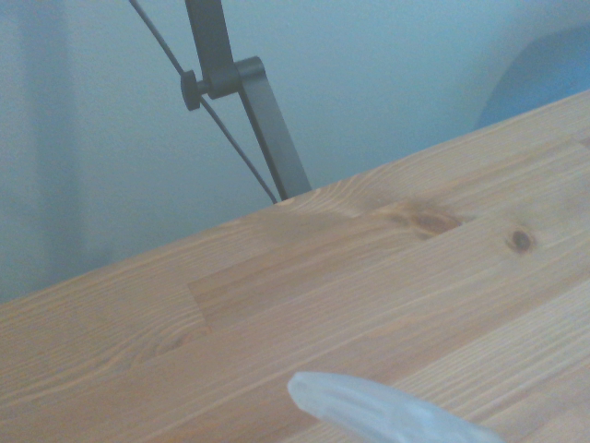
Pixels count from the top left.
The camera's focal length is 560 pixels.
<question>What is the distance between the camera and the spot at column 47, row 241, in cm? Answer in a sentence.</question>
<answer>The range from the camera to the spot at column 47, row 241 is 85.5 cm.</answer>
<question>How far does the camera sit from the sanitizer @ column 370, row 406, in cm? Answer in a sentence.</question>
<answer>The sanitizer @ column 370, row 406 sits 31.0 cm from the camera.</answer>
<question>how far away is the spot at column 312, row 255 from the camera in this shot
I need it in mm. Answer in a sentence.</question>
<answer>The spot at column 312, row 255 has a depth from the camera of 399 mm.</answer>
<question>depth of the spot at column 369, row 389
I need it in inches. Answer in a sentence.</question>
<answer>Relative to the camera, the spot at column 369, row 389 sits at a depth of 12.6 in.</answer>
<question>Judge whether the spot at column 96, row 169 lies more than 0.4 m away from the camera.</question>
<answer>yes</answer>
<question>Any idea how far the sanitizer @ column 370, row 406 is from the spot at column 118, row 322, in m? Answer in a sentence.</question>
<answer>The real-world distance between the sanitizer @ column 370, row 406 and the spot at column 118, row 322 is approximately 0.165 m.</answer>
